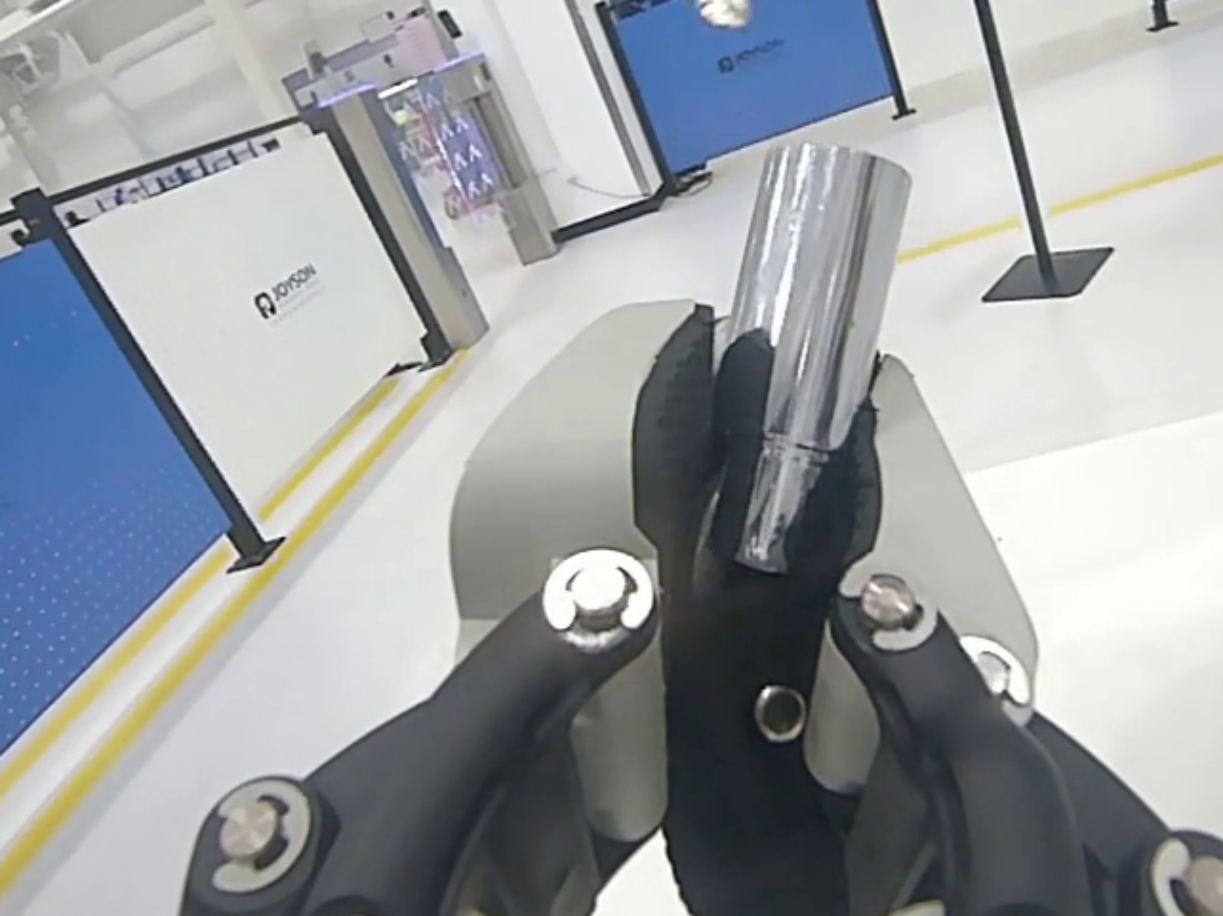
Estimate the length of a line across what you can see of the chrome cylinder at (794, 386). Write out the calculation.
Physical span ≈ 5.1 cm
Edge pixels: (760, 567), (839, 148)
Span in the image = √((839 - 760)² + (567 - 148)²) = 426 px
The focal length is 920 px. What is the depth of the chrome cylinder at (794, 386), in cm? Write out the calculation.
Distance = focal length × physical span / span in the image = 920 × 5.1 / 426 = 11.0 cm
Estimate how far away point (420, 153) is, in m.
4.975
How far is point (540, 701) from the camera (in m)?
0.081
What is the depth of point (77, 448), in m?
2.301
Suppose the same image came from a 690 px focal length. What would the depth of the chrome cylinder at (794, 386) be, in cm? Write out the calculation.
Distance = focal length × physical span / span in the image = 690 × 5.1 / 426 = 8.3 cm
